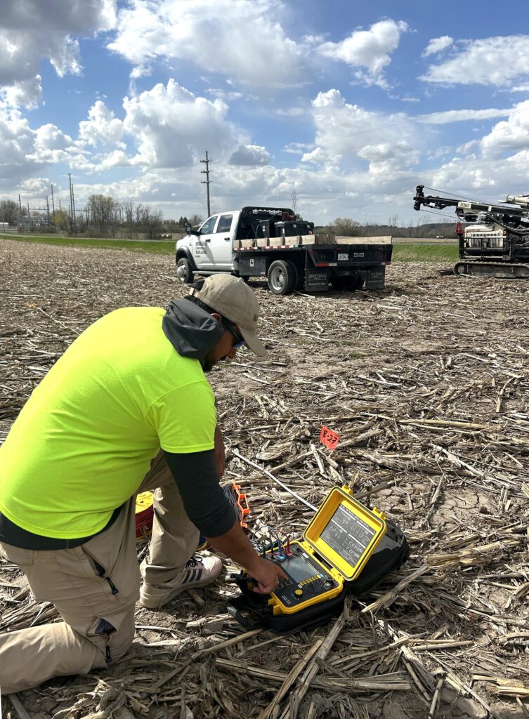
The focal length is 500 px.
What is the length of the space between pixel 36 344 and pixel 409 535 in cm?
625

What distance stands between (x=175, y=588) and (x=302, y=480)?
52.9 inches

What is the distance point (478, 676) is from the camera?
2.21 metres

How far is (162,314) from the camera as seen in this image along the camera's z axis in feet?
7.52

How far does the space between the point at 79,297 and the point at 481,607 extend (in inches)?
453

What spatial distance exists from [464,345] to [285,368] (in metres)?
2.87

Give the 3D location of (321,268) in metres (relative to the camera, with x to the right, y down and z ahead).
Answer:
(1.41, -2.25, 12.23)

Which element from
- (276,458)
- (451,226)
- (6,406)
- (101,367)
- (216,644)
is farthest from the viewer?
(451,226)

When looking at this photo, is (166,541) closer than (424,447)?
Yes

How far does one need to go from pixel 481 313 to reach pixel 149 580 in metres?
9.37

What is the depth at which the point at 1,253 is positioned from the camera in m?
32.0

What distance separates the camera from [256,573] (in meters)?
2.22

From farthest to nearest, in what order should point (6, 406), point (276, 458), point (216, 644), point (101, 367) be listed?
point (6, 406), point (276, 458), point (216, 644), point (101, 367)

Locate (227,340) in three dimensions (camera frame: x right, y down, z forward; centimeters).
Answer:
(-16, -8, 220)

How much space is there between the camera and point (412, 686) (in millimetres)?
2162

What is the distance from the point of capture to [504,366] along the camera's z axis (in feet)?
20.8

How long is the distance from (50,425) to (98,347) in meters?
0.37

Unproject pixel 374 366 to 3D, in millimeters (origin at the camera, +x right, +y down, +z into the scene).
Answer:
(1435, 87, 6484)

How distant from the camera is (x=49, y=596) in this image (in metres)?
2.14

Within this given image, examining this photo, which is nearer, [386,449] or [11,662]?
[11,662]

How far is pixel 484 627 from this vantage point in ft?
8.18

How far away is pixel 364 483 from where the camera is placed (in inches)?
147

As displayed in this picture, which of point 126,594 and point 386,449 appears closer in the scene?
point 126,594
